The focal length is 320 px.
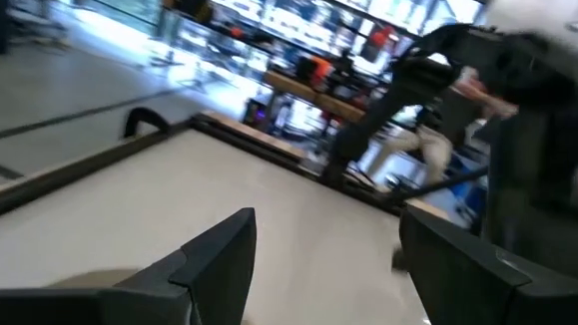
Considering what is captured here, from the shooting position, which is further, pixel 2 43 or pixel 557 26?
pixel 557 26

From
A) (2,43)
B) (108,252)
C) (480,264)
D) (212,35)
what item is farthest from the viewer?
(212,35)

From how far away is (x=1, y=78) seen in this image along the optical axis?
2199mm

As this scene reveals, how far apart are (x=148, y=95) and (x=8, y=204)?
9.192ft

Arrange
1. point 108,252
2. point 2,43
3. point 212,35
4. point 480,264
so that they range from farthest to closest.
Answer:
point 212,35 → point 2,43 → point 108,252 → point 480,264

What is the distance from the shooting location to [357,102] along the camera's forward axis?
6.734ft

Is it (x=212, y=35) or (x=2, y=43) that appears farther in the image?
(x=212, y=35)

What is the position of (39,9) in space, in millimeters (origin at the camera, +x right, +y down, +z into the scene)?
(-2577, -1584, 3413)

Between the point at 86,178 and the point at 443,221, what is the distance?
518 mm

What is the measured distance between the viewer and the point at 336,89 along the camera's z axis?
205.5 cm

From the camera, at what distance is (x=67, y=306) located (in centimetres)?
3.6

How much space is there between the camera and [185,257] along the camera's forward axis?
0.070m

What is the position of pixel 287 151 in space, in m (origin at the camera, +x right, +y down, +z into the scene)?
(-0.004, -0.030, 0.840)

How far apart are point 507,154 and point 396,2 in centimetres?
391.1

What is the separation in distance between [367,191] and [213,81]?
3457 millimetres

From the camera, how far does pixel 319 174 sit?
0.779 m

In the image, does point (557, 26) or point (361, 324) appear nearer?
point (361, 324)

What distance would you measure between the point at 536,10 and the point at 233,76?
3.344 meters

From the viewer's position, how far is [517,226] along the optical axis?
207mm

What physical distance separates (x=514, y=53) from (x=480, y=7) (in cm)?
407.0

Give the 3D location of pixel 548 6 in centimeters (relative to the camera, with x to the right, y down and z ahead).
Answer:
(269.7, -162.4, 326.7)

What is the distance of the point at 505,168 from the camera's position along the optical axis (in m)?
0.230

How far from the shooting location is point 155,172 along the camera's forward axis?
56.3 cm
